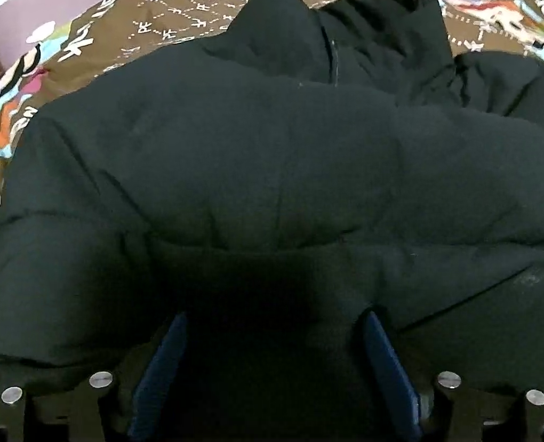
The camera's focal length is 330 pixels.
Of pixel (282, 285) and the large black puffer jacket at pixel (298, 169), the one with the larger depth is the large black puffer jacket at pixel (298, 169).
Of pixel (242, 249) and pixel (287, 10), the one with the larger depth is pixel (287, 10).
Of pixel (271, 186) and pixel (325, 77), the one with the larger depth is pixel (325, 77).
Measured from the camera, pixel (431, 260) is 11.0 centimetres away.
The distance from the camera to pixel (229, 269) is 11.5 centimetres.
